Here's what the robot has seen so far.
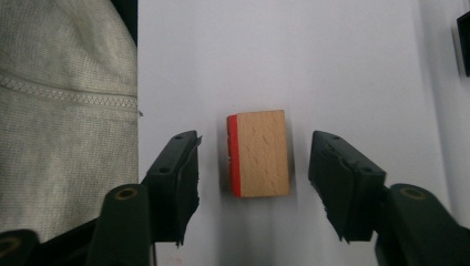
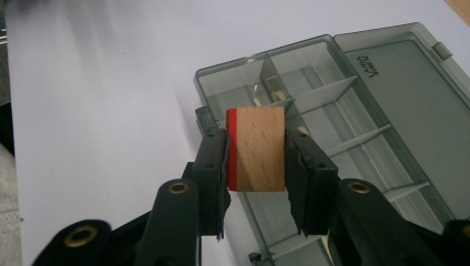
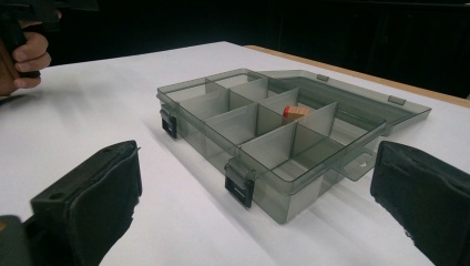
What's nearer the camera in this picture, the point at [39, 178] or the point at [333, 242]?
the point at [333, 242]
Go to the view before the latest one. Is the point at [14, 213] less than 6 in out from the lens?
no
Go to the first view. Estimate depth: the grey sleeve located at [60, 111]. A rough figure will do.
6 in
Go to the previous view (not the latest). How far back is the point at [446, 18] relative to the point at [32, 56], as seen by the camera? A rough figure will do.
2 in
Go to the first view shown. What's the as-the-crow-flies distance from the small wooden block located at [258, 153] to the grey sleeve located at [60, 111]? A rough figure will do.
5 in
